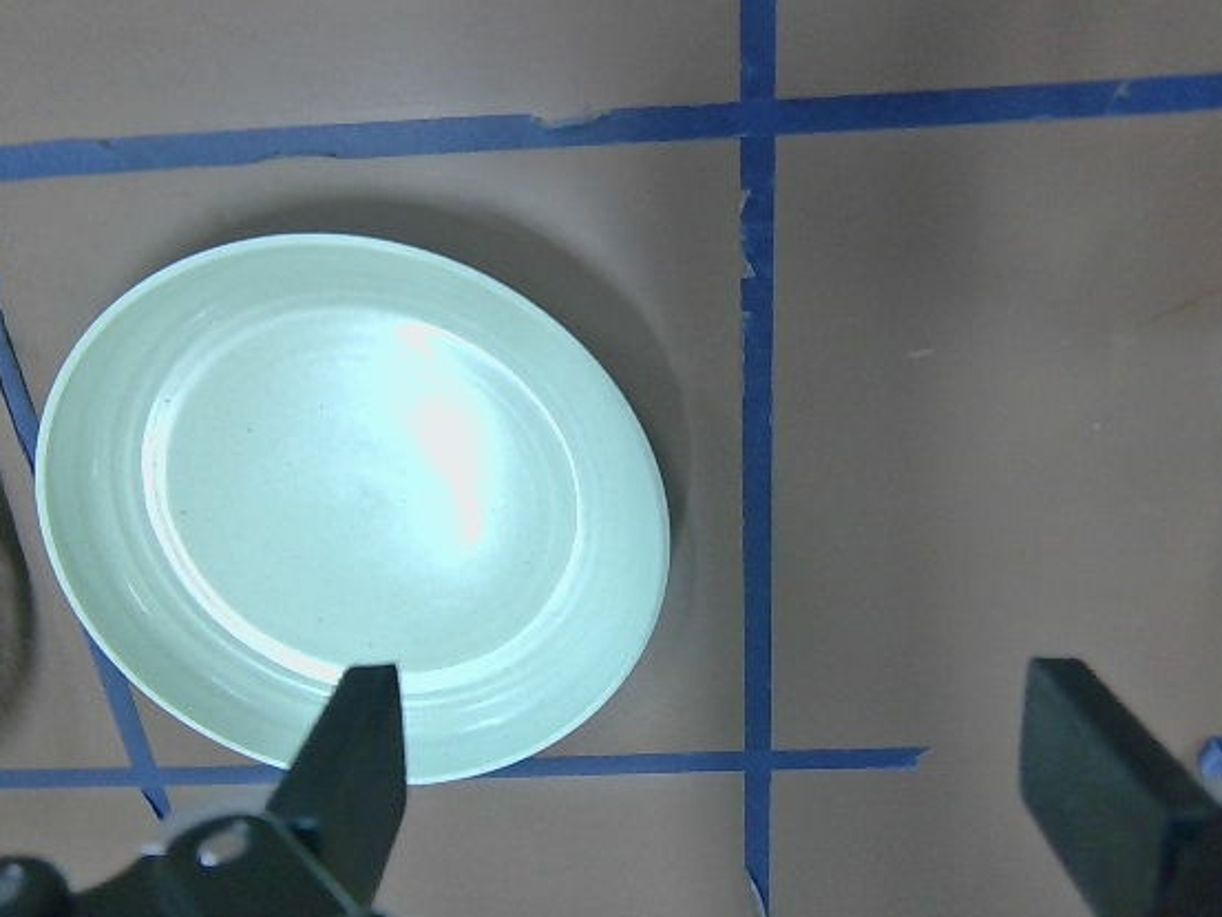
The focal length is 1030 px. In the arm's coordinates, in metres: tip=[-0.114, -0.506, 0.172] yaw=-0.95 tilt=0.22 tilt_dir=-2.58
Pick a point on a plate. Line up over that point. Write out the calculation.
Plate: pixel (325, 454)
Going straight down, the gripper lands at: (691, 329)
Error right in the image ≈ -0.117 m
Error up in the image ≈ -0.038 m
Image right, in the arm's axes = (cos(yaw), sin(yaw)) = (cos(-0.95), sin(-0.95)) = (0.582, -0.813)
Image up, in the arm's axes = (-sin(yaw), cos(yaw)) = (0.813, 0.582)
Move = error right * image right + error up * image up = -0.117 * (0.582, -0.813) + (-0.038) * (0.813, 0.582) = (-0.099, 0.073) m
New position = tip + move = (-0.114, -0.506) + (-0.099, 0.073) = (-0.213, -0.433) m
Distance to move = sqrt((-0.099)^2 + 0.073^2) = 0.123 m
Lined up before the move (within 0.02 m)? 0.123 >= 0.02, so no
